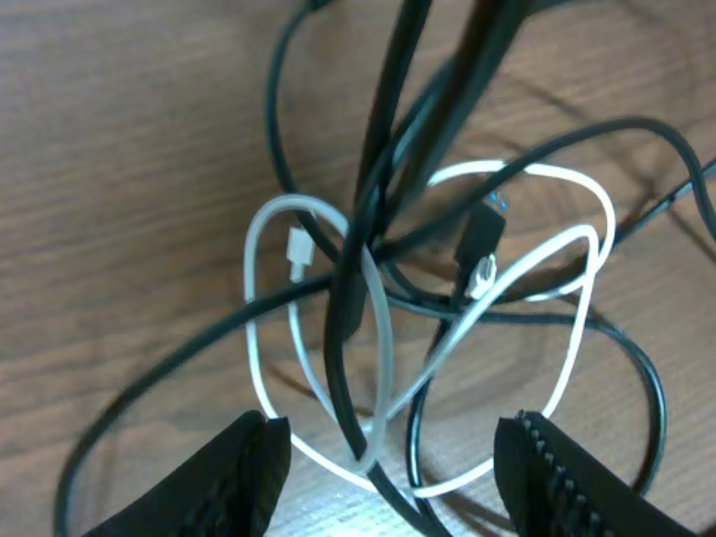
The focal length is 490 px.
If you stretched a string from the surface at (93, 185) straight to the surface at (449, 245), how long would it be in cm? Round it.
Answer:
15 cm
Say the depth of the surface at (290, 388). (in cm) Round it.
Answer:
20 cm
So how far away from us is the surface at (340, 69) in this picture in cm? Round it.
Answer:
23 cm
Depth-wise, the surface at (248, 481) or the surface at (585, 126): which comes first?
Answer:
the surface at (248, 481)
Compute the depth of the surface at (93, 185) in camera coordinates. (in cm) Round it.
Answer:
21 cm
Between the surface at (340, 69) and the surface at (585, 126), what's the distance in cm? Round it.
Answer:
12 cm
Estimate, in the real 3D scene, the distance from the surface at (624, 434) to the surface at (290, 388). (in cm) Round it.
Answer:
15 cm
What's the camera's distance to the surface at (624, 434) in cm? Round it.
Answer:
21 cm
